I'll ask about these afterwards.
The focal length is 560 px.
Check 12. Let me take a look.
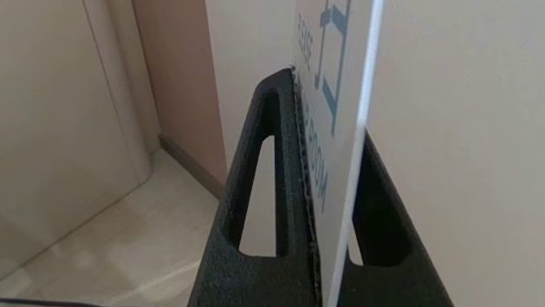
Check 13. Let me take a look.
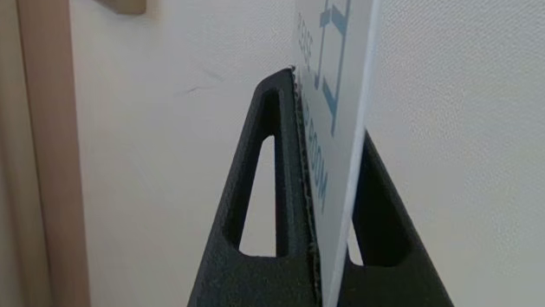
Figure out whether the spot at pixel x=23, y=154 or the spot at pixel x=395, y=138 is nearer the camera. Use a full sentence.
Looking at the spot at pixel x=395, y=138 and the spot at pixel x=23, y=154, what sits nearer the lens is the spot at pixel x=395, y=138.
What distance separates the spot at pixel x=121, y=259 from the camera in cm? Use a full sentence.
As far as I can tell, the spot at pixel x=121, y=259 is 52.0 cm from the camera.
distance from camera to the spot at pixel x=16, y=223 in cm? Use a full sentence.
The spot at pixel x=16, y=223 appears at a camera distance of 89.8 cm.
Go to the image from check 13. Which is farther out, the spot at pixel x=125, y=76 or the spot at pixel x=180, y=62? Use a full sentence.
Between the spot at pixel x=125, y=76 and the spot at pixel x=180, y=62, the object deeper in the scene is the spot at pixel x=125, y=76.
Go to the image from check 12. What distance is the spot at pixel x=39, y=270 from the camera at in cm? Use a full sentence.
From where the picture was taken, the spot at pixel x=39, y=270 is about 103.7 cm away.
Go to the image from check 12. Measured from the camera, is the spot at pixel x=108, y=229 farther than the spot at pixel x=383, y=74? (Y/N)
Y
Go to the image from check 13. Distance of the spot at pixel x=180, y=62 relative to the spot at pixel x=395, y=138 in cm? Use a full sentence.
The vector from the spot at pixel x=395, y=138 to the spot at pixel x=180, y=62 has a length of 15.7 cm.
